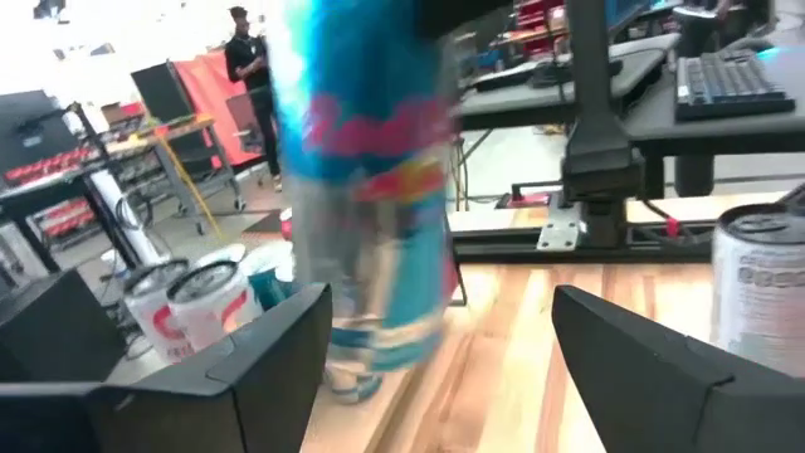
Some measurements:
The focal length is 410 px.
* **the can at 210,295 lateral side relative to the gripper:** left
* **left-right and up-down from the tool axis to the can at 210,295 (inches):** left 6, down 3
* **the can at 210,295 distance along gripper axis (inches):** 6
